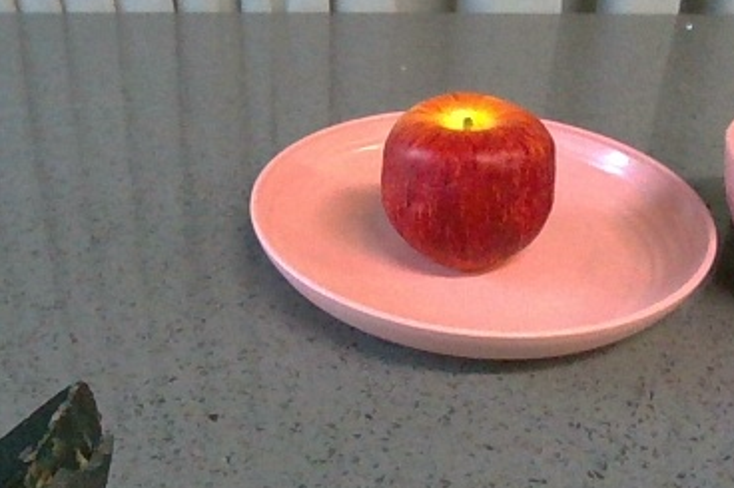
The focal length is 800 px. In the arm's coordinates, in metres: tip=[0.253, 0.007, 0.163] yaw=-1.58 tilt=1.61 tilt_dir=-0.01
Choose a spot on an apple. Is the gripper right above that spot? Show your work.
Apple: at (465, 170)
Spot straight below the gripper: below the image
Offset right in the image ≈ 0.036 m
Offset up in the image ≈ 0.194 m
Image right, in the arm's axes = (cos(yaw), sin(yaw)) = (cos(-1.58), sin(-1.58)) = (-0.009, -1.000)
Image up, in the arm's axes = (-sin(yaw), cos(yaw)) = (1.000, -0.009)
Move = offset right × image right + offset up × image up = 0.036 × (-0.009, -1.000) + 0.194 × (1.000, -0.009) = (0.194, -0.038) m
Target = tip + move = (0.253, 0.007) + (0.194, -0.038) = (0.447, -0.031) m
Distance to move = √(0.194² + (-0.038)²) = 0.198 m
Lined up (within 0.02 m)? 0.198 ≥ 0.02, so no
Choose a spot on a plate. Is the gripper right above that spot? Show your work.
Plate: at (625, 245)
Spot straight below the gripper: below the image
Offset right in the image ≈ 0.116 m
Offset up in the image ≈ 0.228 m
Image right, in the arm's axes = (cos(yaw), sin(yaw)) = (cos(-1.58), sin(-1.58)) = (-0.009, -1.000)
Image up, in the arm's axes = (-sin(yaw), cos(yaw)) = (1.000, -0.009)
Move = offset right × image right + offset up × image up = 0.116 × (-0.009, -1.000) + 0.228 × (1.000, -0.009) = (0.227, -0.118) m
Target = tip + move = (0.253, 0.007) + (0.227, -0.118) = (0.480, -0.111) m
Distance to move = √(0.227² + (-0.118)²) = 0.256 m
Lined up (within 0.02 m)? 0.256 ≥ 0.02, so no
